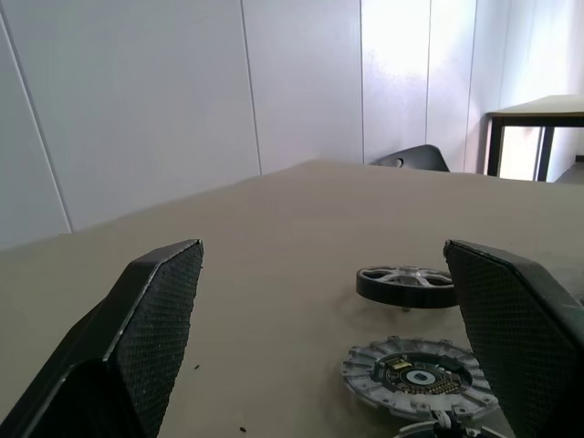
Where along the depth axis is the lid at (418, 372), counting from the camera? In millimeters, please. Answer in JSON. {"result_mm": 207}
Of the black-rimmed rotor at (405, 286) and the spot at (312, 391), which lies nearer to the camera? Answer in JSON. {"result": "spot at (312, 391)"}
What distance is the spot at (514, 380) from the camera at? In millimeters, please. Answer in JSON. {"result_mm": 69}
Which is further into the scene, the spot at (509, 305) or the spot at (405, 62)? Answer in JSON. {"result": "spot at (405, 62)"}
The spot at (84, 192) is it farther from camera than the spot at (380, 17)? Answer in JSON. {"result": false}
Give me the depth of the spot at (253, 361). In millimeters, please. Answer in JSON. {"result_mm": 243}
